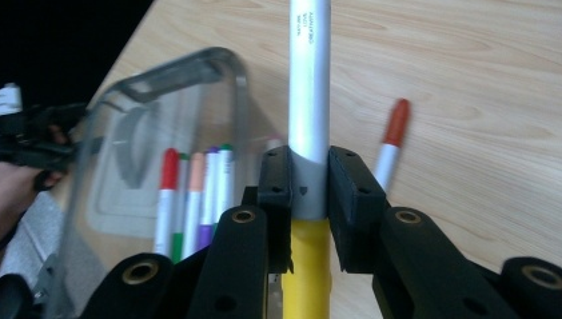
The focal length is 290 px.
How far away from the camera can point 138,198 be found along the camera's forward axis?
37.4cm

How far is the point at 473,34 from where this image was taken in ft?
0.886

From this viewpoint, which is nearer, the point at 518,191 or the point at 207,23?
the point at 518,191

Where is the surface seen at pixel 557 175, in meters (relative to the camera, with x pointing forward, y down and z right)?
(0.216, 0.012, 0.206)

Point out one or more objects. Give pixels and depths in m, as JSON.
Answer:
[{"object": "counter", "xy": [478, 72], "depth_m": 0.258}, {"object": "yellow-capped marker", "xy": [309, 99], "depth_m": 0.095}, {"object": "red-capped marker", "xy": [390, 142], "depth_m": 0.259}]

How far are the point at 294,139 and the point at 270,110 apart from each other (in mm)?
248

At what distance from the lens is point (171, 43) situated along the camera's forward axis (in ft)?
1.488

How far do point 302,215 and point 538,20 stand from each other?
0.302 meters

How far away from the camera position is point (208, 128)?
368 mm

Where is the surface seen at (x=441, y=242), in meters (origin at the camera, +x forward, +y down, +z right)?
(0.062, 0.018, 0.034)

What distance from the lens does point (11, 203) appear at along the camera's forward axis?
419mm

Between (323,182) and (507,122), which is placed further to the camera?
(507,122)

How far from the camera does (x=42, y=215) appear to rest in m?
1.510

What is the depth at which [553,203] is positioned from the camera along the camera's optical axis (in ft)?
0.697

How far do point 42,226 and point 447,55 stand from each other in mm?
1895

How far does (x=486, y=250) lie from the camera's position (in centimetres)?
22.0

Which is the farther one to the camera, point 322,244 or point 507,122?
point 507,122

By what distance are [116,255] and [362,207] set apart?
39.3 centimetres
